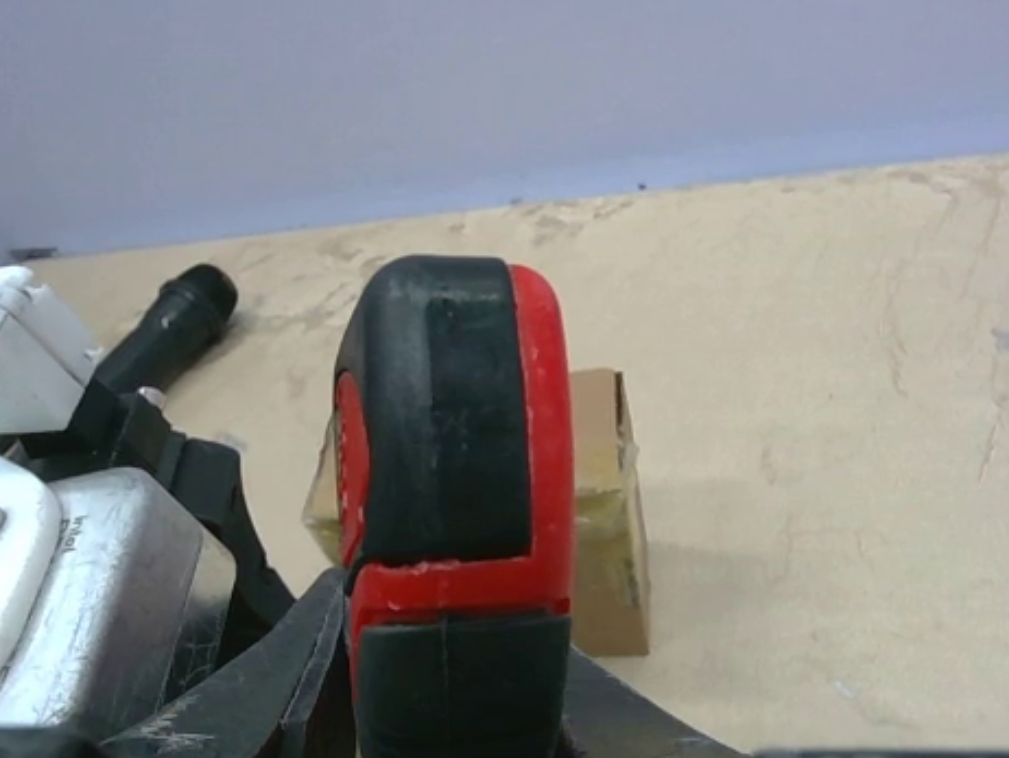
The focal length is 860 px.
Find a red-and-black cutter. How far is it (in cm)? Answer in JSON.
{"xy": [453, 357], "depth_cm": 6.7}
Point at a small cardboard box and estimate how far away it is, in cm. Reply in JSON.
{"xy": [610, 564], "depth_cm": 30.2}
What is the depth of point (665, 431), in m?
0.426
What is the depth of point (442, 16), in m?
0.569
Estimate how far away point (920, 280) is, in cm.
45.2
